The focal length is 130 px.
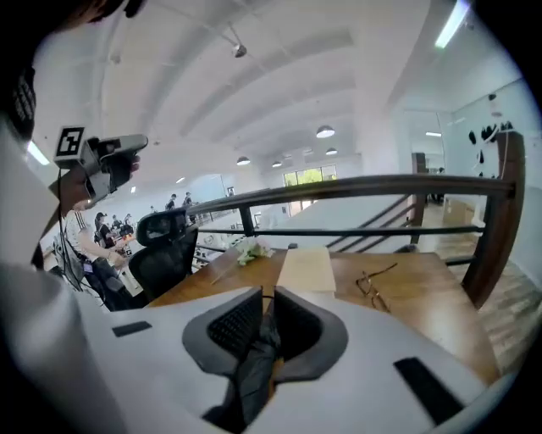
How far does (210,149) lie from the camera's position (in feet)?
15.323

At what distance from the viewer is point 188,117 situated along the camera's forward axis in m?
2.635

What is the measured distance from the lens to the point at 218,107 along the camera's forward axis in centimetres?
267.8

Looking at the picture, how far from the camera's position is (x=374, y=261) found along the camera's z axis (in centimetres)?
38.3

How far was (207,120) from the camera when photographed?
3071 millimetres

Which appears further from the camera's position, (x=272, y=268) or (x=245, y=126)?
(x=245, y=126)

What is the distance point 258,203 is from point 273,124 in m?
4.842

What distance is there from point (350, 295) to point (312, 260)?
162 mm

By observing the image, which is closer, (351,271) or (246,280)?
(351,271)

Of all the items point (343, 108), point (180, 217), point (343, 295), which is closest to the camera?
point (343, 295)

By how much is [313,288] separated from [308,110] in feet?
16.716

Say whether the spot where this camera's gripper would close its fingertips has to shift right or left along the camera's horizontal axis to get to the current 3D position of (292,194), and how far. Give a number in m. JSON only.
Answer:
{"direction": "right", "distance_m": 0.104}

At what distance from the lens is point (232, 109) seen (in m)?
2.962

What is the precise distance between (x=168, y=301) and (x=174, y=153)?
5485 mm

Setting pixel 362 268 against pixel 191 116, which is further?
pixel 191 116

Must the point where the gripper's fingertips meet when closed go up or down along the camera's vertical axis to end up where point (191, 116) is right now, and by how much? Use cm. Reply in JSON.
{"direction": "up", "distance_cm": 292.3}

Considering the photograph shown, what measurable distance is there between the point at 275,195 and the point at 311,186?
0.582ft

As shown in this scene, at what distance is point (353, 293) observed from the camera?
301 mm

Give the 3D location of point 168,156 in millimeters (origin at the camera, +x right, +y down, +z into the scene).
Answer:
(-3905, -2390, 3790)

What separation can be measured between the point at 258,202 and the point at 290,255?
337 mm

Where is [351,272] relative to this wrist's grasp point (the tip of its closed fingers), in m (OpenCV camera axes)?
(0.278, 0.125, 0.267)

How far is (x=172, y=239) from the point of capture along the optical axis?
0.546 m

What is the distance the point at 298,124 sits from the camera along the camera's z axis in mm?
4203

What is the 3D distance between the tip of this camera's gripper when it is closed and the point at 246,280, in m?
0.394

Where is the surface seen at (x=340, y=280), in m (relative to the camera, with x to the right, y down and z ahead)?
(0.221, 0.196, 0.358)

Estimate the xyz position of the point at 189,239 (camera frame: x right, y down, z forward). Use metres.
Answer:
(-0.527, 0.128, 0.737)

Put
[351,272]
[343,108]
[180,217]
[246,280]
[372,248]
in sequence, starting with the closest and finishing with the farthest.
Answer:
[351,272]
[246,280]
[180,217]
[372,248]
[343,108]
